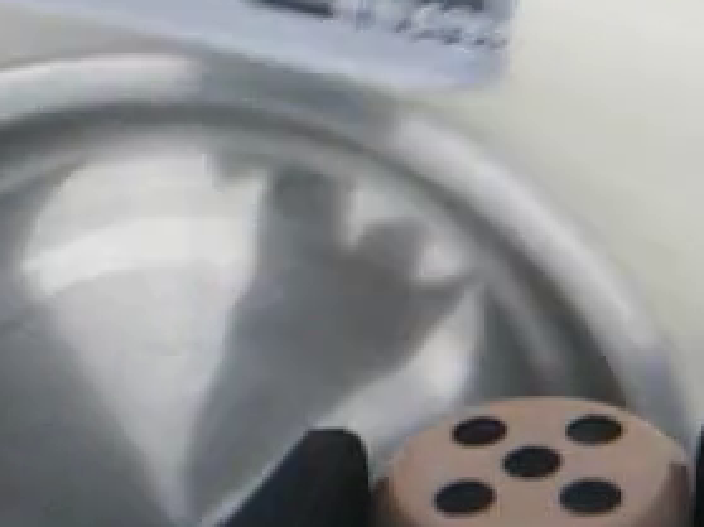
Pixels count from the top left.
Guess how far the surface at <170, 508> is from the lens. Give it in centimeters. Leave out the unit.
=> 23.6
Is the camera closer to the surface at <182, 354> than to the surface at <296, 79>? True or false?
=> False
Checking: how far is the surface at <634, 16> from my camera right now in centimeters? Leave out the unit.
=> 22.1
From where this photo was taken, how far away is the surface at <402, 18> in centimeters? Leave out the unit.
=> 22.0
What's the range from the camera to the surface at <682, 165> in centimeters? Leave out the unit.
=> 22.7
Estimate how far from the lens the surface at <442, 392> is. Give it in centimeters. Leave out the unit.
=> 23.2
